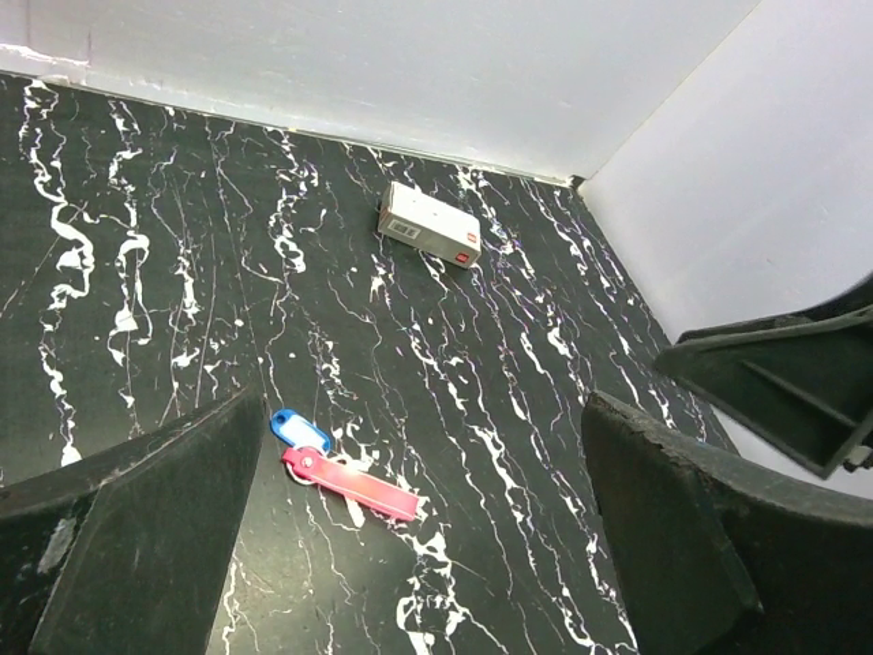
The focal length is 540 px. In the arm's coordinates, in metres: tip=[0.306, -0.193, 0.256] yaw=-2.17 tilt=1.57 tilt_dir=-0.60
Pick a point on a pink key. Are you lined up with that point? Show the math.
Pink key: at (307, 463)
Going straight down, the gripper lands at: (215, 595)
Error right in the picture ≈ 0.039 m
Error up in the picture ≈ 0.091 m
Picture right, in the arm's axes = (cos(yaw), sin(yaw)) = (cos(-2.17), sin(-2.17)) = (-0.564, -0.826)
Picture up, in the arm's axes = (-sin(yaw), cos(yaw)) = (0.826, -0.564)
Move = error right × picture right + error up × picture up = 0.039 × (-0.564, -0.826) + 0.091 × (0.826, -0.564) = (0.053, -0.084) m
New position = tip + move = (0.306, -0.193) + (0.053, -0.084) = (0.359, -0.277) m
Distance to move = √(0.053² + (-0.084)²) = 0.099 m
Lined up (within 0.02 m)? 0.099 ≥ 0.02, so no
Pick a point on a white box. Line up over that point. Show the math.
White box: at (416, 219)
Going straight down, the gripper lands at: (215, 595)
Error right in the picture ≈ 0.105 m
Error up in the picture ≈ 0.372 m
Picture right, in the arm's axes = (cos(yaw), sin(yaw)) = (cos(-2.17), sin(-2.17)) = (-0.564, -0.826)
Picture up, in the arm's axes = (-sin(yaw), cos(yaw)) = (0.826, -0.564)
Move = error right × picture right + error up × picture up = 0.105 × (-0.564, -0.826) + 0.372 × (0.826, -0.564) = (0.248, -0.297) m
New position = tip + move = (0.306, -0.193) + (0.248, -0.297) = (0.554, -0.490) m
Distance to move = √(0.248² + (-0.297)²) = 0.387 m
Lined up already (within 0.02 m)? 0.387 ≥ 0.02, so no
